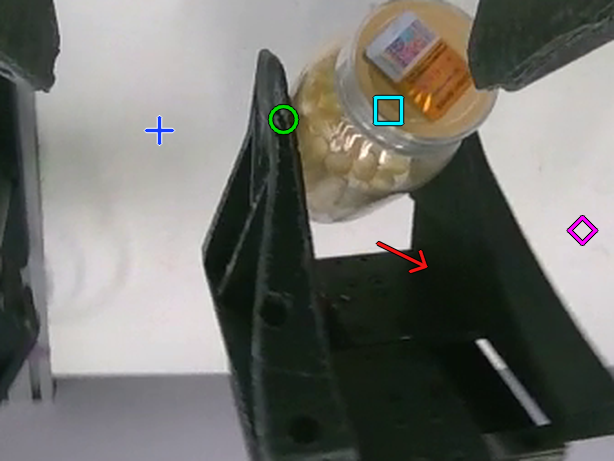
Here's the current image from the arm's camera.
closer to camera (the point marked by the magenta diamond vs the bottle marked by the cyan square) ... The bottle marked by the cyan square.
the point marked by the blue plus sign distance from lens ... 0.44 m.
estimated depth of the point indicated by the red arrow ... 0.26 m.
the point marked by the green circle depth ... 0.21 m.
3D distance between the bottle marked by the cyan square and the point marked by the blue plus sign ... 0.29 m.
